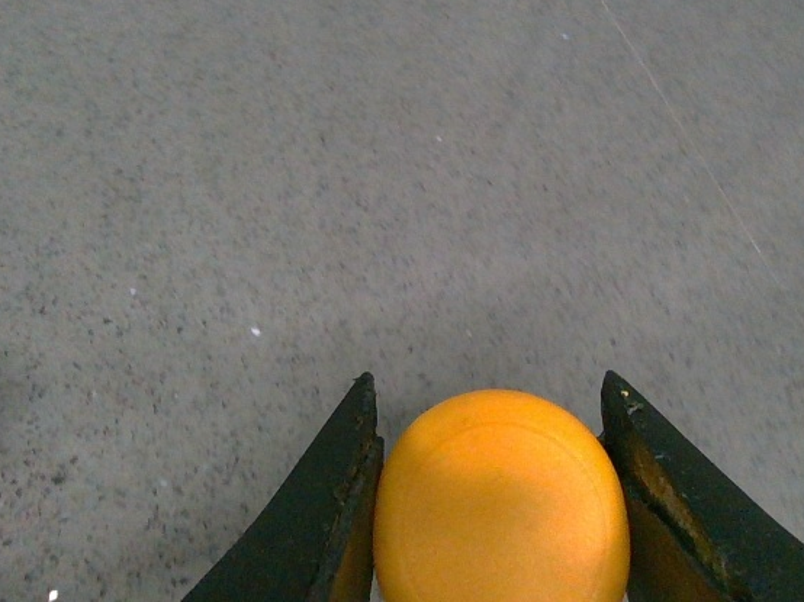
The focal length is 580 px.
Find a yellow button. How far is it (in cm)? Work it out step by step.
Pixel: (499, 506)
Edge pixels: (378, 496), (621, 496)
Size in the image = 621 - 378 = 243 px
Real size ~ 3.4 cm
Depth = focal length * real size / size in the image = 580 * 3.4 / 243 = 8.1 cm
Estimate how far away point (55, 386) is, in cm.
22.7
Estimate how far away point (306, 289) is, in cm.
26.6
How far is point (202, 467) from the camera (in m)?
0.220
